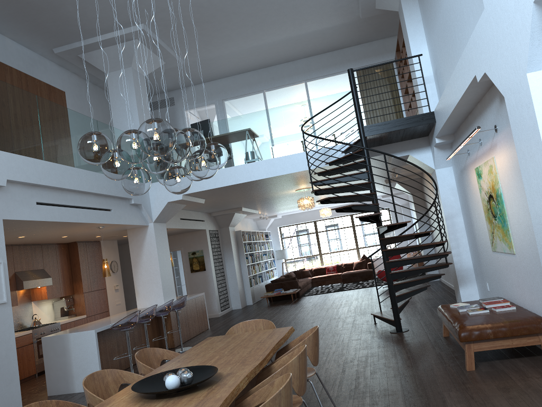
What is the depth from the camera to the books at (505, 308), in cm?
552.4
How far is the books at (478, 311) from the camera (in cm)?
560.5
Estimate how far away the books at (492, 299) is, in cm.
615.5
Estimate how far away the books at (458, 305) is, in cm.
619.6
